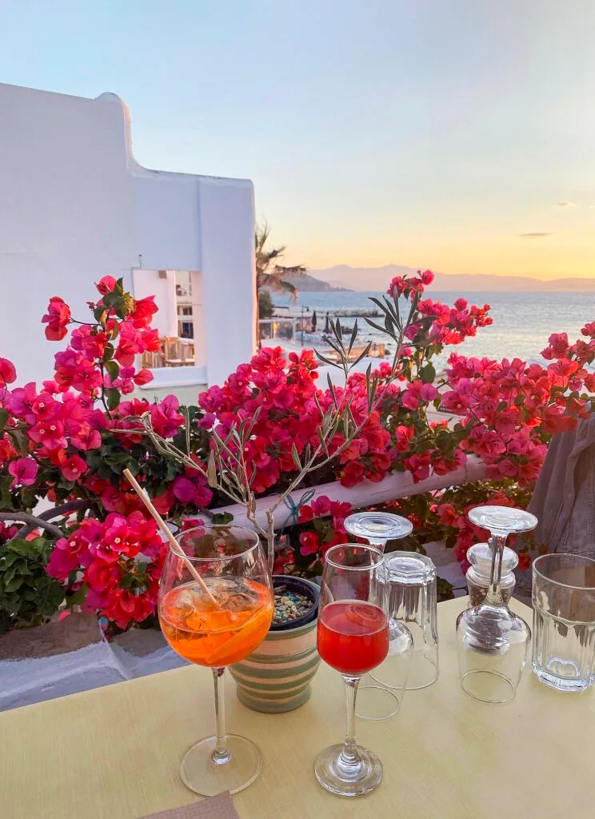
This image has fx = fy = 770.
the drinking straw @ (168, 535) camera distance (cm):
58.8
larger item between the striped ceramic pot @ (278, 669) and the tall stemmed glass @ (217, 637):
tall stemmed glass
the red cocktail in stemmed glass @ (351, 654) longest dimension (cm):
19.8
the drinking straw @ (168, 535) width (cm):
0.5
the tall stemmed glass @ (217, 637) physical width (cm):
7.8
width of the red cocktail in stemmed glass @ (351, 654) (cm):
5.2
